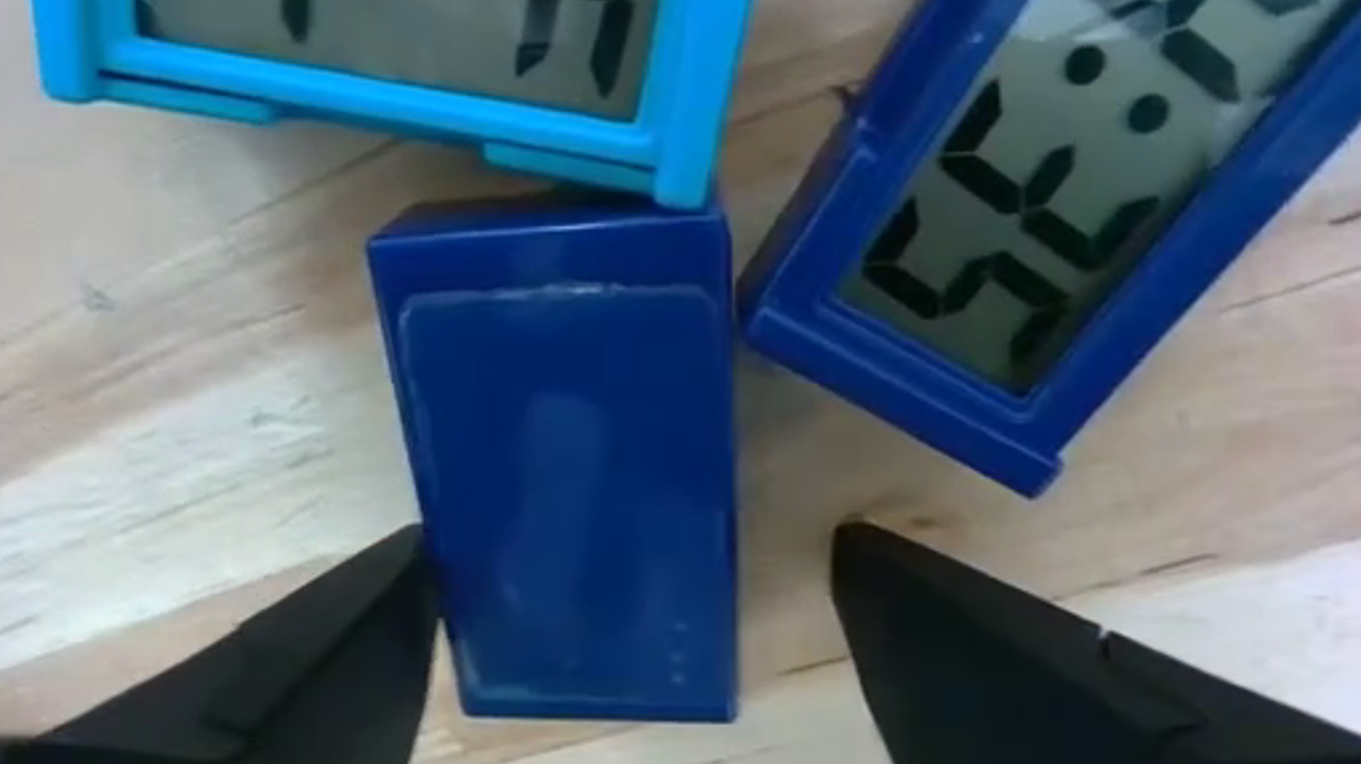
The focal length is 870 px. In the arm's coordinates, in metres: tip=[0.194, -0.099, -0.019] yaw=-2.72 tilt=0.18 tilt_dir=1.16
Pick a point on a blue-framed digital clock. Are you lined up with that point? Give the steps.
Blue-framed digital clock: at (1138, 62)
Spot straight below the gripper: (649, 552)
Error right in the picture: about 0.037 m
Error up in the picture: about 0.059 m
Picture right, in the arm's axes = (cos(yaw), sin(yaw)) = (cos(-2.72), sin(-2.72)) = (-0.912, -0.409)
Picture up, in the arm's axes = (-sin(yaw), cos(yaw)) = (0.409, -0.912)
Move = error right * picture right + error up * picture up = 0.037 * (-0.912, -0.409) + 0.059 * (0.409, -0.912) = (-0.010, -0.069) m
New position = tip + move = (0.194, -0.099) + (-0.010, -0.069) = (0.184, -0.168) m
Length of the move = sqrt((-0.010)^2 + (-0.069)^2) = 0.070 m
Lined up (within 0.02 m)? 0.070 >= 0.02, so no
